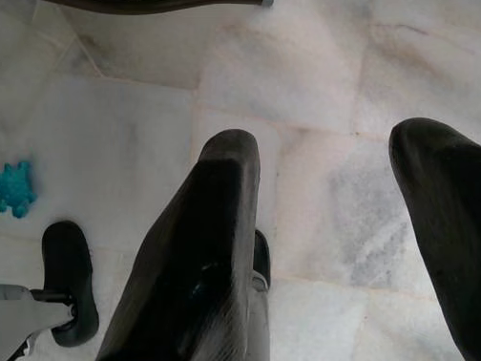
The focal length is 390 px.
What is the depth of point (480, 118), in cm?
68.4
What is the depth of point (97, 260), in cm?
64.1
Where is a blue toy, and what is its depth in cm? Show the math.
Position in the image: (12, 187)
Opposite edges: (7, 162), (16, 218)
Apparent size = √((16 − 7)² + (218 − 162)²) = 57 px
Physical size ≈ 9.3 cm
Depth = focal length × physical size / apparent size = 390 × 9.3 / 57 = 63.6 cm
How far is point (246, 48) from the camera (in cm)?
68.0
